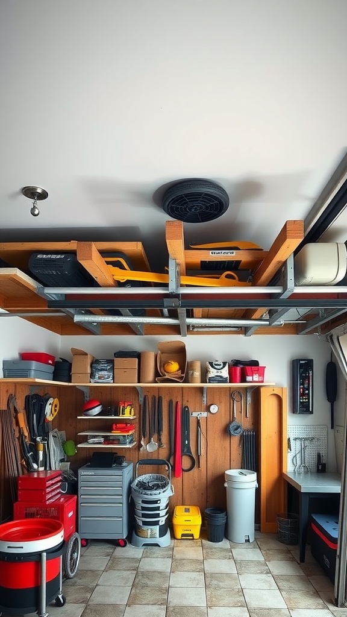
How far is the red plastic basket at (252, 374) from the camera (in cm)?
543.4
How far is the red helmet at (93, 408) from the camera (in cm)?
542.2
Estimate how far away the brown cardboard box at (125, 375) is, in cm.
543.4
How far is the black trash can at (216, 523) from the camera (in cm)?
510.2
